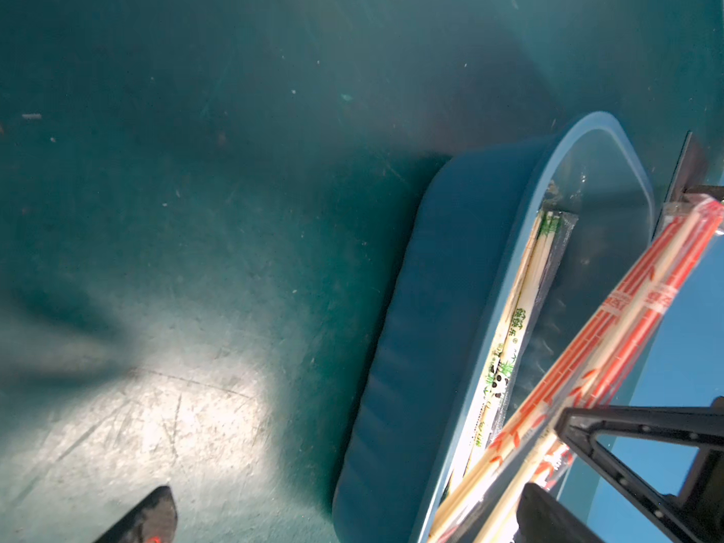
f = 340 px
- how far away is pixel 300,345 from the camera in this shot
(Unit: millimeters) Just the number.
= 152
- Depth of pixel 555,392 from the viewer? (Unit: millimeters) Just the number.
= 177
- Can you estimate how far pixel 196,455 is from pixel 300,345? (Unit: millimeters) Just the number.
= 58
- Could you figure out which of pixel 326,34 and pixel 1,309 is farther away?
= pixel 326,34
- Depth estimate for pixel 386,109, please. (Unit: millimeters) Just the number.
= 150
